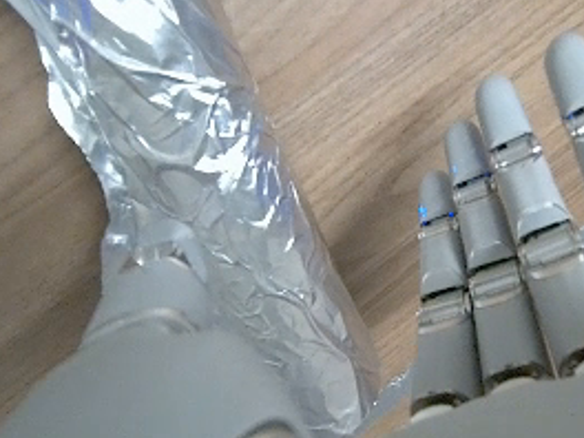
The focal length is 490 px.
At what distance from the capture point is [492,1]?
0.209m

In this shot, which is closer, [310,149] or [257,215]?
[257,215]

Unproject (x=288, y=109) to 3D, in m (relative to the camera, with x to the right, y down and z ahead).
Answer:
(0.001, -0.041, 0.214)

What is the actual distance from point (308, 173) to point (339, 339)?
2.72 inches

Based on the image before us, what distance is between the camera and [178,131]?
17.2 cm

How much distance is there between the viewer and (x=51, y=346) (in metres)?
0.235

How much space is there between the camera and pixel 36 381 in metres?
0.240

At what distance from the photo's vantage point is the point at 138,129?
0.174m

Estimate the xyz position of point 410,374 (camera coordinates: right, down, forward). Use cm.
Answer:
(6.9, 8.4, 27.5)

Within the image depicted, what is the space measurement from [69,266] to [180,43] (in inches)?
4.03

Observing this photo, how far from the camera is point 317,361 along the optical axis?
0.197 m

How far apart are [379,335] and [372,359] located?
1.69 inches

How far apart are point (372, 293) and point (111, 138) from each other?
0.133 meters

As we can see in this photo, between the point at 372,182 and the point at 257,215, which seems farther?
the point at 372,182

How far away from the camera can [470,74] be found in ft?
0.720

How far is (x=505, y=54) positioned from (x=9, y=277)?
222 mm

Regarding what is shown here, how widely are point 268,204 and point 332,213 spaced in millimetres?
59

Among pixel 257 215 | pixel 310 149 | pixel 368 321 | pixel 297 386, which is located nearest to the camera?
pixel 257 215

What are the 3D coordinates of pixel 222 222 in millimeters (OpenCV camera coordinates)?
(-21, 2, 179)

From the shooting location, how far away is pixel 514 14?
213mm

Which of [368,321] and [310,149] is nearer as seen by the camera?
[310,149]

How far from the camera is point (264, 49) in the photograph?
8.08 inches

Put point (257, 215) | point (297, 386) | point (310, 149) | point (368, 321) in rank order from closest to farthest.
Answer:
point (257, 215) < point (297, 386) < point (310, 149) < point (368, 321)
